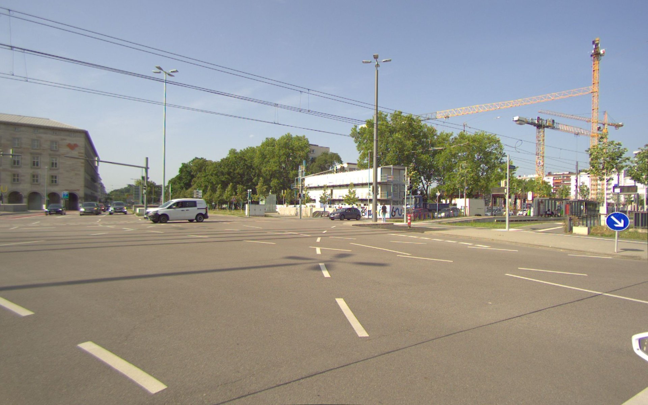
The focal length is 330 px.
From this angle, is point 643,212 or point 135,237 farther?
point 643,212

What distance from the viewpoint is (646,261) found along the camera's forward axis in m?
9.90

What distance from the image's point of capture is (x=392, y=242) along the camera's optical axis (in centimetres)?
1238

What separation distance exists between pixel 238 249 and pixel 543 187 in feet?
178

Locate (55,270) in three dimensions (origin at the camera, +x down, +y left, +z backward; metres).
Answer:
(1.26, 5.36, -6.59)

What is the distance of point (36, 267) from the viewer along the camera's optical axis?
689cm

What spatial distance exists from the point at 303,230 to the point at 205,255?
8.16 metres

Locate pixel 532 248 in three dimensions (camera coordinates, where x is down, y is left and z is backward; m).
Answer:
(1.50, -7.33, -11.84)

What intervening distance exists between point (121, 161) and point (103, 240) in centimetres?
2799

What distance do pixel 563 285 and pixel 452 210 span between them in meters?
30.9

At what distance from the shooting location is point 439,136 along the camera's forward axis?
73.9m

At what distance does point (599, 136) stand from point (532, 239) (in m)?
13.3

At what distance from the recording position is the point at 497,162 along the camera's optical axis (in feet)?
251

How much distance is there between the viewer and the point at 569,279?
709cm

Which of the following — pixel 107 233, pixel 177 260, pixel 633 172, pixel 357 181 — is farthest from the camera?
pixel 357 181

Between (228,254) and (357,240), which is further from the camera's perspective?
(357,240)

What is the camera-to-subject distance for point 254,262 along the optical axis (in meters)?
7.92

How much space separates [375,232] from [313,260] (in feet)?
28.0

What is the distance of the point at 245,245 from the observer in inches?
428

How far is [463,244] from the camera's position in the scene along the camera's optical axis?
1225 centimetres

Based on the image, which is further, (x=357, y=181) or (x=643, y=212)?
(x=357, y=181)

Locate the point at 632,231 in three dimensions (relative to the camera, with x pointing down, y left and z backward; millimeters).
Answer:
(1494, -18335, -19896)

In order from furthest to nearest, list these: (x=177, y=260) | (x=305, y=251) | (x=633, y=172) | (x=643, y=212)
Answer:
(x=633, y=172), (x=643, y=212), (x=305, y=251), (x=177, y=260)
